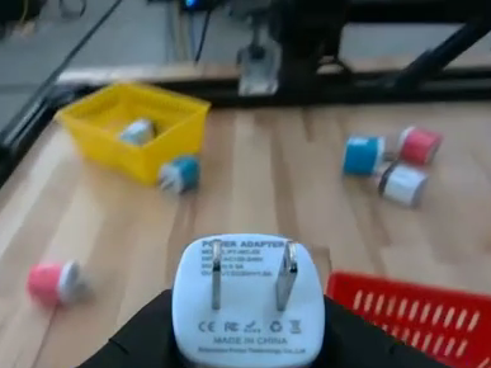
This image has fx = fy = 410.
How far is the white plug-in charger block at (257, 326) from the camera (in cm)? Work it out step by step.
Actual span ≈ 3.0 cm
Edges: (173, 326), (324, 326)
Apparent span = 324 - 173 = 151 px
Depth = focal length · actual span / apparent span = 410 · 3.0 / 151 = 8.1 cm
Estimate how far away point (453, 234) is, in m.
0.370
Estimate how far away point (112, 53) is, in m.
3.214
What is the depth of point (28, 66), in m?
3.222
